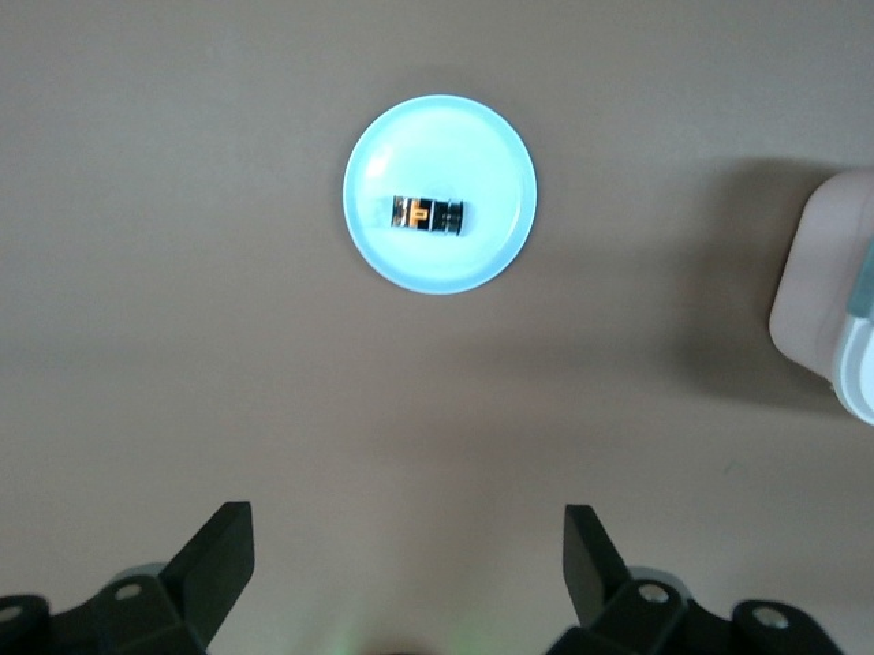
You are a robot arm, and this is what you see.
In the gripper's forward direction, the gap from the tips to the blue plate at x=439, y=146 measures 366 mm.
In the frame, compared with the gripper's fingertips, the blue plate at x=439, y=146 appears higher.
